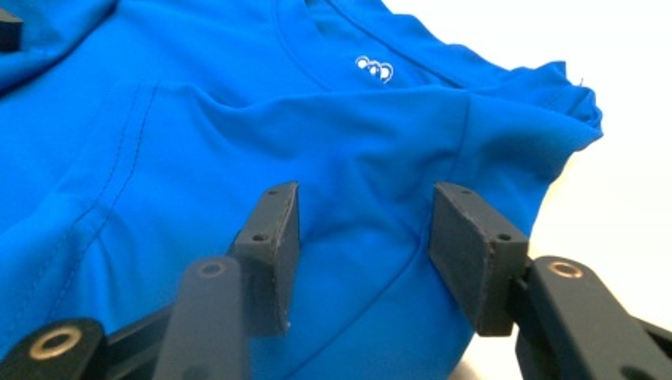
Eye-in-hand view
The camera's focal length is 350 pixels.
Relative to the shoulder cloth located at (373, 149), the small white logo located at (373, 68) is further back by 36 mm.
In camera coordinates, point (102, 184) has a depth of 105 mm.
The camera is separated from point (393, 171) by 104 mm.
